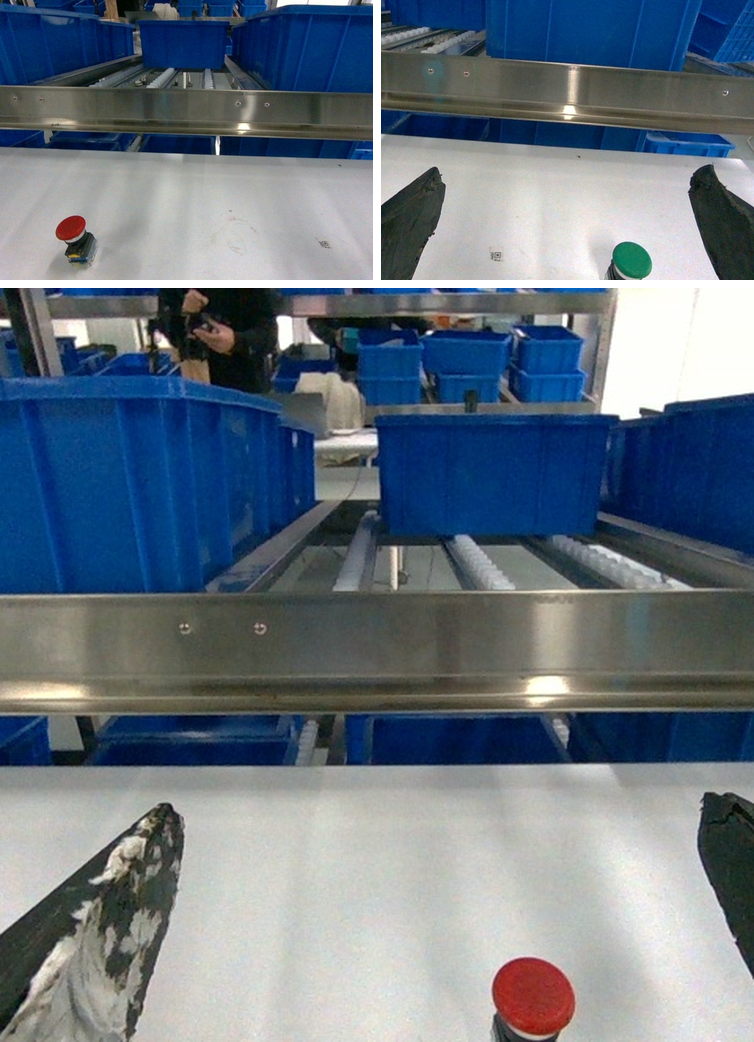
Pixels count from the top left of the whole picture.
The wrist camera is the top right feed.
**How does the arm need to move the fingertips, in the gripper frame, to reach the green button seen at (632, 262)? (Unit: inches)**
3.0 inches to the right, 7.7 inches down and 3.8 inches forward.

